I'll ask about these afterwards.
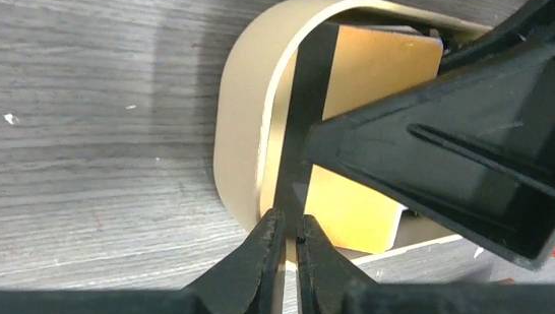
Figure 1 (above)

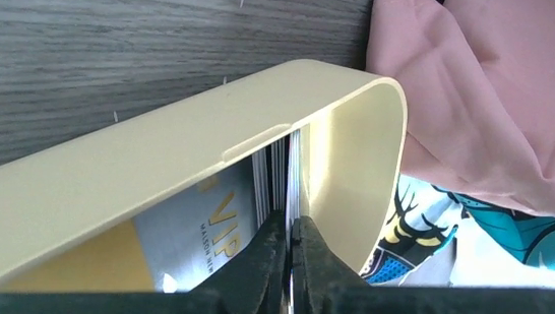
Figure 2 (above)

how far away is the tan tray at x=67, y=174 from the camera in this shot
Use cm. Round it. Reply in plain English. 10 cm.
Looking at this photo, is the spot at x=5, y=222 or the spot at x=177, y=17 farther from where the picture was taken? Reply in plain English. The spot at x=177, y=17 is the more distant one.
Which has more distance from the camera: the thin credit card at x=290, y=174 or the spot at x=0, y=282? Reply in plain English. It would be the thin credit card at x=290, y=174.
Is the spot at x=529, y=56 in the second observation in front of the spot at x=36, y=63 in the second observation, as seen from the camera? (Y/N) N.
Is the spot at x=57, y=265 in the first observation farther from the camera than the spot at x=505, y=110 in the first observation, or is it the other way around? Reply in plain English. It's the spot at x=57, y=265 in the first observation.
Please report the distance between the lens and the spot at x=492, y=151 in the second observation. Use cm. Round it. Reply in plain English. It's roughly 16 cm from the lens.
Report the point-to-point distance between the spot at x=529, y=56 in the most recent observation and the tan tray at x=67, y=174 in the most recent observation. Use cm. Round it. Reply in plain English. Around 23 cm.
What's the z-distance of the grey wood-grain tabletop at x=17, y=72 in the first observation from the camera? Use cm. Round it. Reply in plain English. The grey wood-grain tabletop at x=17, y=72 in the first observation sits about 13 cm away.
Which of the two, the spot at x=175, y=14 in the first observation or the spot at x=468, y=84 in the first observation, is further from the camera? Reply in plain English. I think the spot at x=175, y=14 in the first observation.
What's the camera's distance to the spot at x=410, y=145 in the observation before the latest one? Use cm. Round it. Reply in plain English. The spot at x=410, y=145 in the observation before the latest one sits about 14 cm away.
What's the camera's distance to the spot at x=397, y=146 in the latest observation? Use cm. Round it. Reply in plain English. About 19 cm from the camera.
